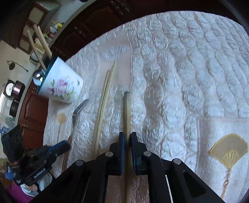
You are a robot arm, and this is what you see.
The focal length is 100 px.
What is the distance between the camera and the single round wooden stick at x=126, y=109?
5.6 inches
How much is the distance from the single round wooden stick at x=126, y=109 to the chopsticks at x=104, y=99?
2.2 inches
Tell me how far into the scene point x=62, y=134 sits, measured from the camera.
8.8 inches
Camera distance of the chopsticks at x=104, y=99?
6.9 inches
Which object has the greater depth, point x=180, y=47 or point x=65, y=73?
Point x=65, y=73
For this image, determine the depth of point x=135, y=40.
6.5 inches
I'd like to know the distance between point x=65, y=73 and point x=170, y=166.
10.6 inches
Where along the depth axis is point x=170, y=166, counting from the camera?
2.6 inches
